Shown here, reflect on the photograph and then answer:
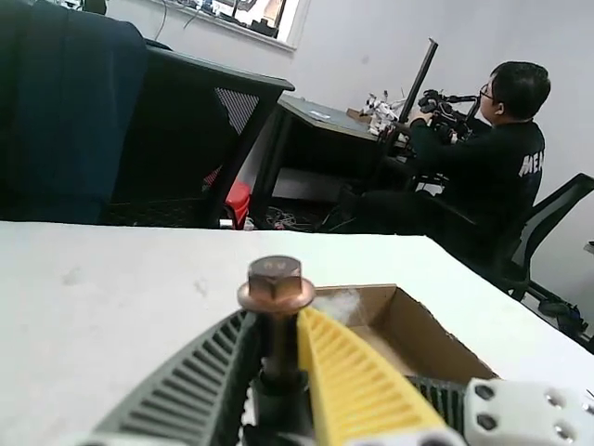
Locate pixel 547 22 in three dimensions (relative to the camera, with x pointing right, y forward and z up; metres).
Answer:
(1.205, 2.024, 0.972)

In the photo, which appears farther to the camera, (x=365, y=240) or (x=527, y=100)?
(x=527, y=100)

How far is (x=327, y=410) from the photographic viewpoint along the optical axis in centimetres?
7.7

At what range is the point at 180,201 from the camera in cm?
70.7

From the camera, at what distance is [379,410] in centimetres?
7.6

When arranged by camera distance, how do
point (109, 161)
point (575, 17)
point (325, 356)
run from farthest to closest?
1. point (575, 17)
2. point (109, 161)
3. point (325, 356)

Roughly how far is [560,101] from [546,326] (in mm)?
1847

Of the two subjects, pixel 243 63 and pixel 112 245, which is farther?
pixel 243 63

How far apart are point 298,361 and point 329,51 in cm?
206.5

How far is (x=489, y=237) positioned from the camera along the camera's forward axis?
4.921 ft

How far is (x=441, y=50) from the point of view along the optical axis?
2343mm

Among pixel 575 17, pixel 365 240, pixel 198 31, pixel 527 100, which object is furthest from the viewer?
pixel 575 17

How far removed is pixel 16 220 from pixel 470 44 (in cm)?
239.6

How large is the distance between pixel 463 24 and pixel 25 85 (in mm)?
2375

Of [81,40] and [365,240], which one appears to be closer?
[81,40]

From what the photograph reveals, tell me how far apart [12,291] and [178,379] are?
31.1 cm

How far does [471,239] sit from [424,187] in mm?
376

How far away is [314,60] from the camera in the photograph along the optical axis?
1.976m

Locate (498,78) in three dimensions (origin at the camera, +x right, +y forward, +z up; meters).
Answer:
(0.649, 1.362, 0.469)

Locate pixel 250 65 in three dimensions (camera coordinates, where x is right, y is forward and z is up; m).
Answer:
(-0.215, 1.855, 0.698)

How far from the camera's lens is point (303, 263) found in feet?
1.653

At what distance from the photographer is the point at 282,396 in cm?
12.0

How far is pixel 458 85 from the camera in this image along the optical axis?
2324mm
